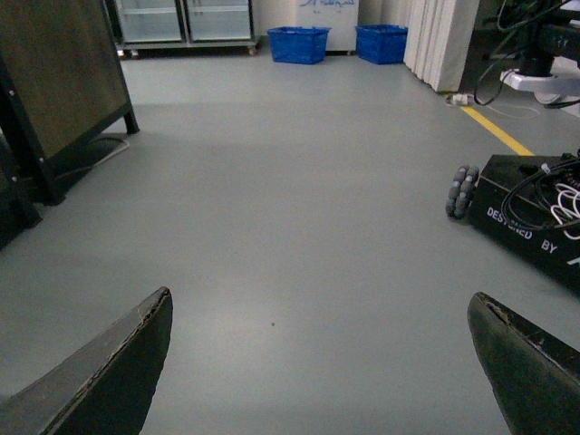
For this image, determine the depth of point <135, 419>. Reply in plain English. Point <135, 419> is at a depth of 8.0 centimetres.
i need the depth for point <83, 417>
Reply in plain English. The distance between the lens and point <83, 417> is 6.4 centimetres.
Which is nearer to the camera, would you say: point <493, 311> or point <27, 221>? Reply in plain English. Between point <27, 221> and point <493, 311>, the nearer to the camera turns out to be point <493, 311>.
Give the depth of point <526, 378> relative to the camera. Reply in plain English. The distance between the lens and point <526, 378> is 7.7 centimetres.
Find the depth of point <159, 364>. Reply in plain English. In this image, the depth of point <159, 364> is roughly 9.2 centimetres.
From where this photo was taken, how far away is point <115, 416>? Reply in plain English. Point <115, 416> sits 7.3 centimetres from the camera.
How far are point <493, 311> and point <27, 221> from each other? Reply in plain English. The estimated distance from point <27, 221> to point <493, 311> is 122.0 centimetres.
